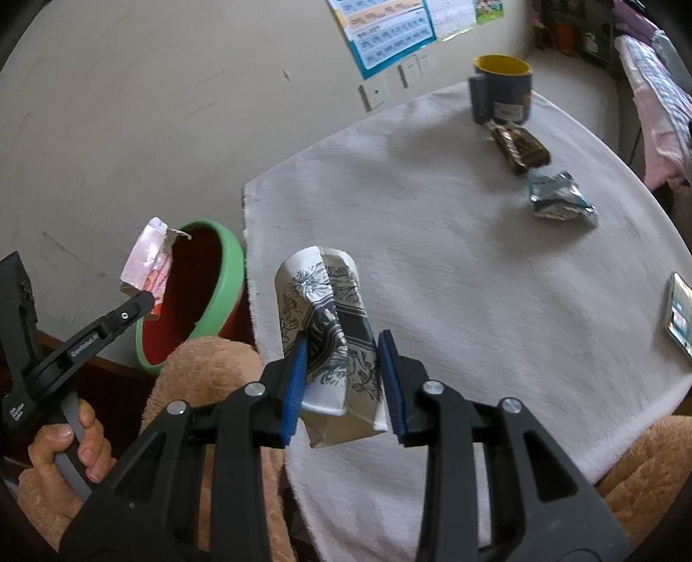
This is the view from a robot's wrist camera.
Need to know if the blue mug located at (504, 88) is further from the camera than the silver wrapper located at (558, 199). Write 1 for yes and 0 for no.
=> 1
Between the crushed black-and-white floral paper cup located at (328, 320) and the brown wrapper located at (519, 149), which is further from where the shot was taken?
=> The brown wrapper, it's more distant.
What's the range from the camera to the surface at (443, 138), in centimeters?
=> 30.4 cm.
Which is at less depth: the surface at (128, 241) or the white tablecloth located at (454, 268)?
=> The white tablecloth located at (454, 268), I think.
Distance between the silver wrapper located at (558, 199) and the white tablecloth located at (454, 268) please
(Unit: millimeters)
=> Straight line: 126 mm.
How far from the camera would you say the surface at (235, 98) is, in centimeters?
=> About 41.9 cm from the camera.
